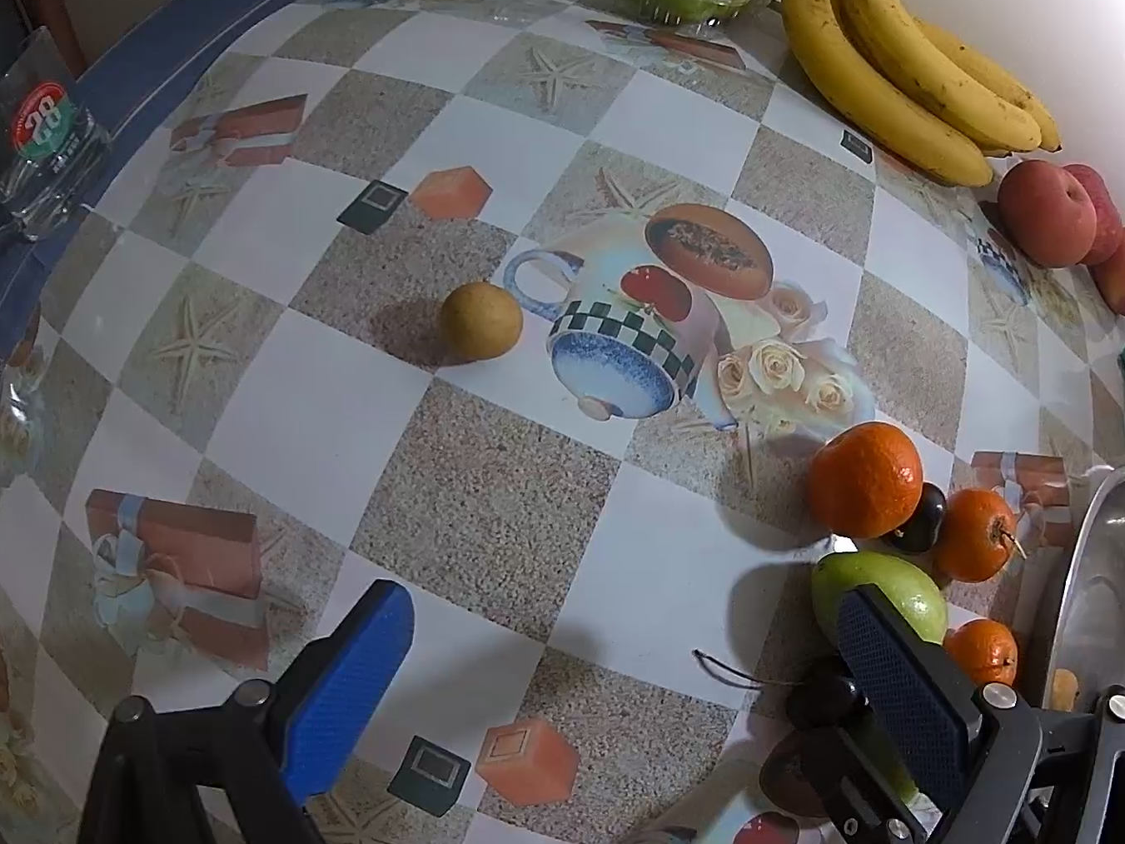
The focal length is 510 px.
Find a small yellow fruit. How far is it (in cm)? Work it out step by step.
Location: (480, 315)
Opposite edges: (440, 321), (522, 321)
Span in the image = 522 − 440 = 82 px
True span ≈ 2.5 cm
Depth = focal length × true span ÷ span in the image = 510 × 2.5 ÷ 82 = 15.5 cm
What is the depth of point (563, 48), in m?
0.21
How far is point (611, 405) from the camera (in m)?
0.17
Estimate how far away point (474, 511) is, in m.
0.15
